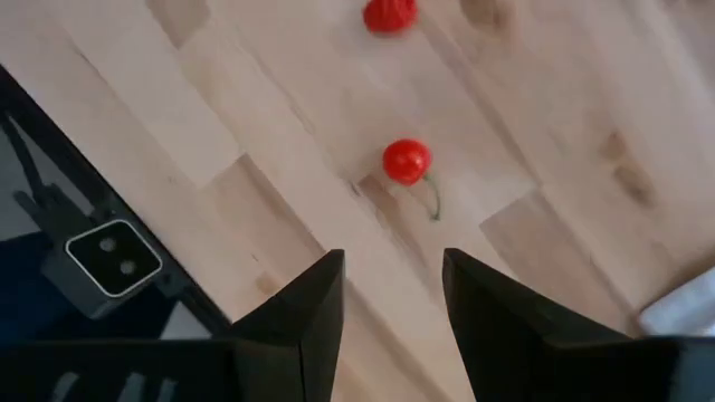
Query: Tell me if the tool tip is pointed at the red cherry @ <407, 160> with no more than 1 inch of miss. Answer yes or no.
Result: yes
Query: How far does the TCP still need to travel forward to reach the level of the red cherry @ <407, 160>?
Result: Something like 3.6 inches.
